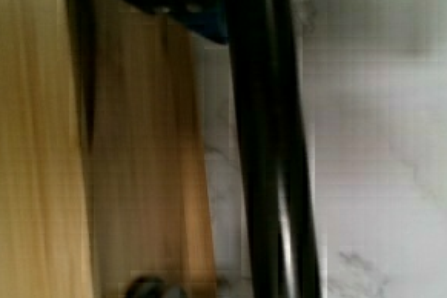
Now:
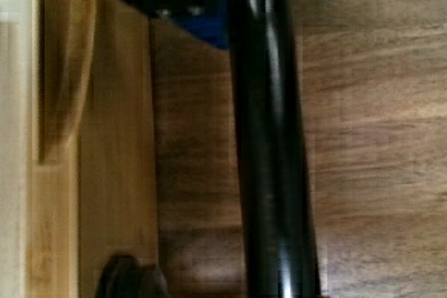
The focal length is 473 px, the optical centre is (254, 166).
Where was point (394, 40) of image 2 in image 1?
out of view
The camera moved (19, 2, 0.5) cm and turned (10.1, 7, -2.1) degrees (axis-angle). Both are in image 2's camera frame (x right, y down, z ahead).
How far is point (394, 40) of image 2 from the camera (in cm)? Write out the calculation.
In image 1: out of view, so can't triangulate
Estimated depth ≈ 22.0 cm
